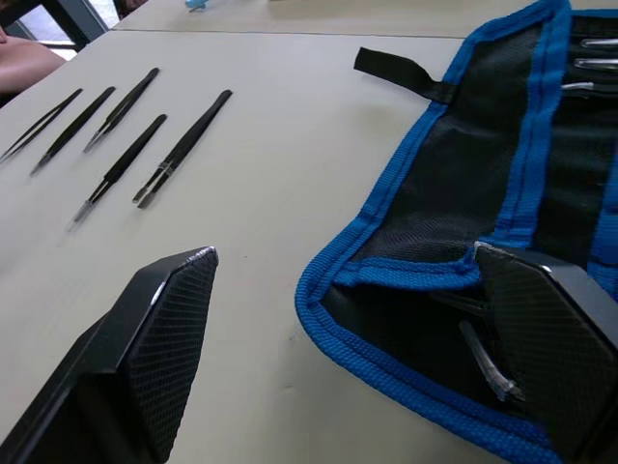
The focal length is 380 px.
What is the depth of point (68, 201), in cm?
27.9
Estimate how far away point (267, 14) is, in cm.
39.3
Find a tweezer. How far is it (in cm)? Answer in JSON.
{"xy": [112, 120], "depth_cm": 33.3}
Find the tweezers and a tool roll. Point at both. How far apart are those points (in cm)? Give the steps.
Tweezers: pixel (73, 128), depth ≈ 34.5 cm
Tool roll: pixel (507, 163), depth ≈ 15.2 cm
Gap in the image plane ≈ 30.6 cm
Depth gap = 34.5 - 15.2 = 19.3 cm
Total distance = √(gap in the image plane² + depth gap²) = √(30.6² + 19.3²) = 36.2 cm
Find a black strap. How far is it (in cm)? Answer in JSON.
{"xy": [398, 70], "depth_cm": 22.6}
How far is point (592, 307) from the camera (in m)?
0.063
